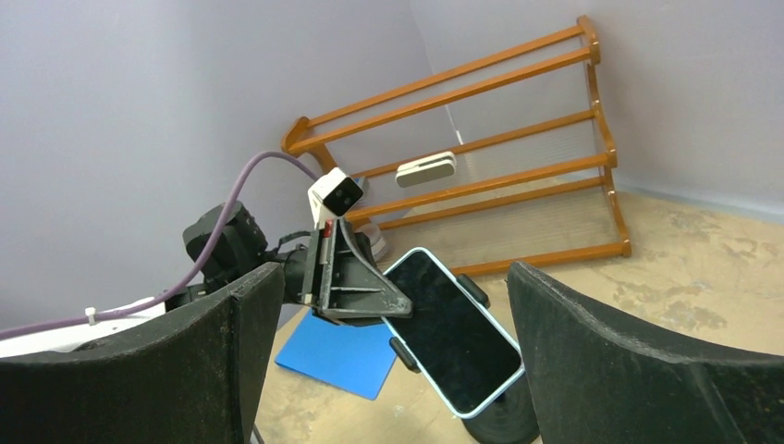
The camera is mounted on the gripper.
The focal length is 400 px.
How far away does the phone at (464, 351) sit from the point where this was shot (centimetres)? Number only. 34.1
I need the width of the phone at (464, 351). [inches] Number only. 2.9
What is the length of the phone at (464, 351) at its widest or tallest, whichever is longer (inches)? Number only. 6.0
